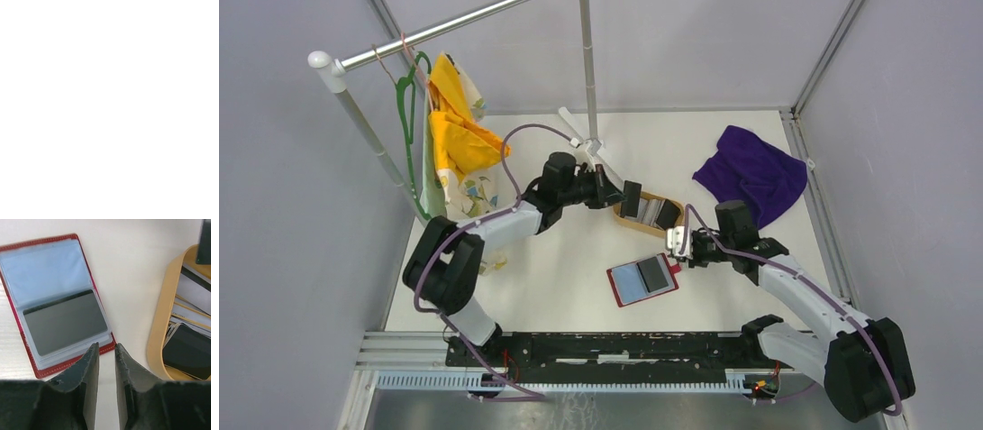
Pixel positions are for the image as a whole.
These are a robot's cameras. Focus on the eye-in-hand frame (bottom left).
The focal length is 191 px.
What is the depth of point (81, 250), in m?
0.24
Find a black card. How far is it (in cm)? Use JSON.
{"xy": [193, 351], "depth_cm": 23.3}
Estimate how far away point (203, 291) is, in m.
0.28
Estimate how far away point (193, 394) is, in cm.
3.2
